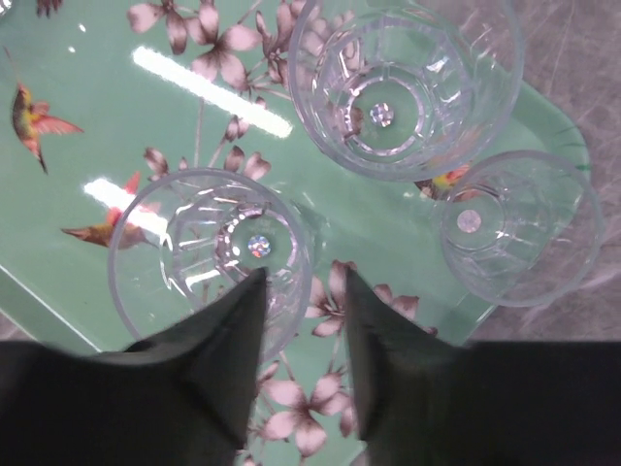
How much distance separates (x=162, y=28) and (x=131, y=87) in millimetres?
41

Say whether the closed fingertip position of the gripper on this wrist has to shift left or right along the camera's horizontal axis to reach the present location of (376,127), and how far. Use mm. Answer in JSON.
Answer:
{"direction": "right", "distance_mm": 40}

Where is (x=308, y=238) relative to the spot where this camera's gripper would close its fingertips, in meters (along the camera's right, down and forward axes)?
(-0.001, -0.014, 0.086)

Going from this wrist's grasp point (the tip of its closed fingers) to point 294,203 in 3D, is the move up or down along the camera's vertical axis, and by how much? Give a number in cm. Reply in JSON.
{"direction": "up", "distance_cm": 3.5}

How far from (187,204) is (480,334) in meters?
0.200

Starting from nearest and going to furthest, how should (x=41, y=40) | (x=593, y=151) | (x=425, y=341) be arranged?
(x=425, y=341) → (x=593, y=151) → (x=41, y=40)

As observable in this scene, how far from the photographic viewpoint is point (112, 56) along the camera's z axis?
0.781 feet

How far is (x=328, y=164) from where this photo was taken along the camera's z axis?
0.230 metres

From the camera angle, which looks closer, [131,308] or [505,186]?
[505,186]

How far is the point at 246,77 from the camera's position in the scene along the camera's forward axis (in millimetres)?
230

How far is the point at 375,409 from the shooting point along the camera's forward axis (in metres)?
0.067

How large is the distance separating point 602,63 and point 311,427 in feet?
0.911

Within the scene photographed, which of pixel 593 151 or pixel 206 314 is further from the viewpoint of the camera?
pixel 593 151

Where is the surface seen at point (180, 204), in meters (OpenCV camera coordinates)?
(-0.087, -0.017, 0.242)

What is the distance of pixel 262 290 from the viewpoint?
0.132 m

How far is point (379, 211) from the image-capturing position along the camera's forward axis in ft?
0.751

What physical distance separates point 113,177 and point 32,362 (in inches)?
9.52

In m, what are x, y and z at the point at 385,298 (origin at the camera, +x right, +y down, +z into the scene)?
(0.041, 0.041, 0.233)

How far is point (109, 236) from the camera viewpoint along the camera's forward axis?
0.818 ft

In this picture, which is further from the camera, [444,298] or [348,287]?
[444,298]

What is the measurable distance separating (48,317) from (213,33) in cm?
21.8

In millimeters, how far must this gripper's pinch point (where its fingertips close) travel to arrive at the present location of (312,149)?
105

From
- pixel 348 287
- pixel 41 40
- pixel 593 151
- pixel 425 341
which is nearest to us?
pixel 425 341

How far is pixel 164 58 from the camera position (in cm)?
23.4

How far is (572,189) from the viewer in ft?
0.680

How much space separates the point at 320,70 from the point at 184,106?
0.087 metres

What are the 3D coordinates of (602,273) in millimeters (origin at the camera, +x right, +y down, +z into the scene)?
(167, 25, 222)
